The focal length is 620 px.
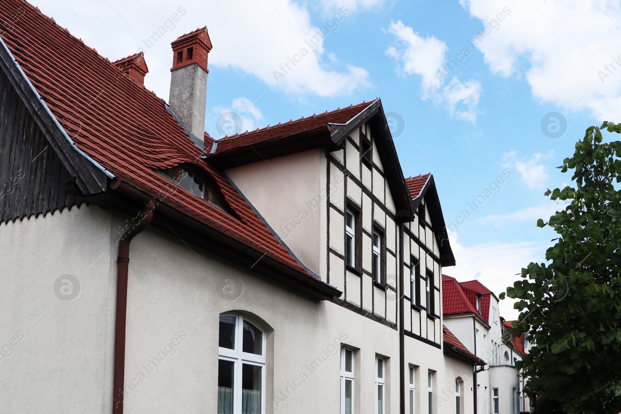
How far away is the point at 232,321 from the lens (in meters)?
8.09

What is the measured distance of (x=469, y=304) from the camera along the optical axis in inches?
1362

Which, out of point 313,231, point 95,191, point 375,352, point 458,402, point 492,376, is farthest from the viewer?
point 492,376

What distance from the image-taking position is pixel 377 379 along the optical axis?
12852mm

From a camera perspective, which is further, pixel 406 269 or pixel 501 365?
pixel 501 365

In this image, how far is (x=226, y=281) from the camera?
25.8ft

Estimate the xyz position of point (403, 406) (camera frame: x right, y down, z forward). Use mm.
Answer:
(2058, 4428, 13688)

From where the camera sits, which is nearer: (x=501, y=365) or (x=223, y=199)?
(x=223, y=199)

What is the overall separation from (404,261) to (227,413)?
8364 mm

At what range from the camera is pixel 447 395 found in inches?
713

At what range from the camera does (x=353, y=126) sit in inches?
456

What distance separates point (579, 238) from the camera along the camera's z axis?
7.21 metres

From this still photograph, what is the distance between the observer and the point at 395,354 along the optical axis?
45.0 ft

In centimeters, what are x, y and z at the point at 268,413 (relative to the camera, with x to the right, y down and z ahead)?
(-58, 287, 856)

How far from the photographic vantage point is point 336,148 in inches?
436

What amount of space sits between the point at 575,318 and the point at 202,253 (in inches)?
174

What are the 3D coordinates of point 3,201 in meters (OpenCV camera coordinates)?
(-3.56, -0.06, 7.15)

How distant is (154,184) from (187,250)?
866 millimetres

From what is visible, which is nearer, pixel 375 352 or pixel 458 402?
pixel 375 352

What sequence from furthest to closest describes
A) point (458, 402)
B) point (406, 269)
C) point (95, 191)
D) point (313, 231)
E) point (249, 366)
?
point (458, 402) → point (406, 269) → point (313, 231) → point (249, 366) → point (95, 191)

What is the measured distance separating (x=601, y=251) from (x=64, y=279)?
5987 mm

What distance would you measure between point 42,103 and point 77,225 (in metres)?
1.43

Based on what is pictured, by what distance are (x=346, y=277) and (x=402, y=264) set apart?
12.5ft
